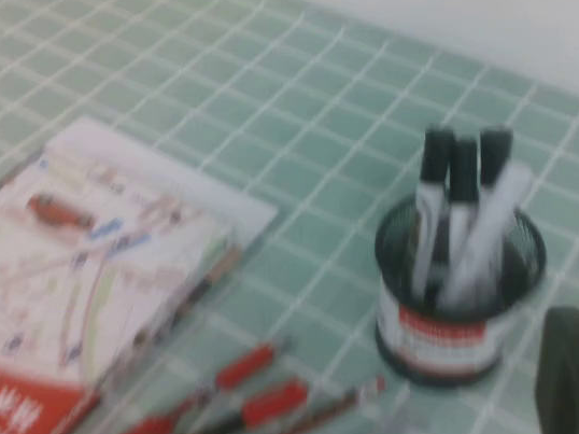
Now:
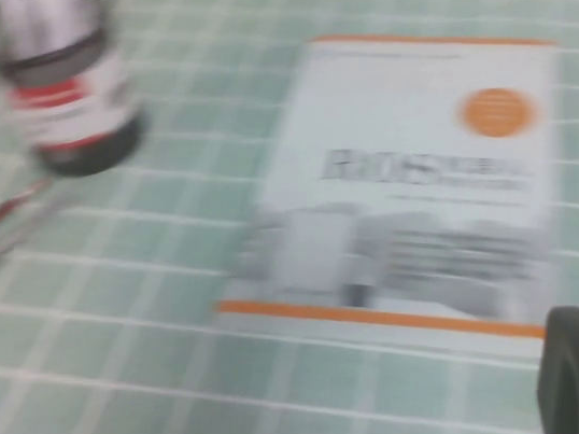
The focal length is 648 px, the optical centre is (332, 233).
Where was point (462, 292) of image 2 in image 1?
out of view
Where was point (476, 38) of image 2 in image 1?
out of view
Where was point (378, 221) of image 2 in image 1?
out of view
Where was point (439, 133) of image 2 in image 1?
out of view
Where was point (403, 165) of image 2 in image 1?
out of view
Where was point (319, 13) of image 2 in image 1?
out of view
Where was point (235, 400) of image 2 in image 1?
out of view
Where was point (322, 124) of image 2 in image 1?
out of view
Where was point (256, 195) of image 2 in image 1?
out of view
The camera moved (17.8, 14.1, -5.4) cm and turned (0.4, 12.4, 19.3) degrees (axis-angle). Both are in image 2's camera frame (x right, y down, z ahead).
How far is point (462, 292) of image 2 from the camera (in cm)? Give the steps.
Same point in image 1: out of view, so can't triangulate
Estimated depth: about 37.3 cm
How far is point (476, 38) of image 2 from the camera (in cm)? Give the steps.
Same point in image 1: out of view, so can't triangulate
Estimated depth: about 53.0 cm
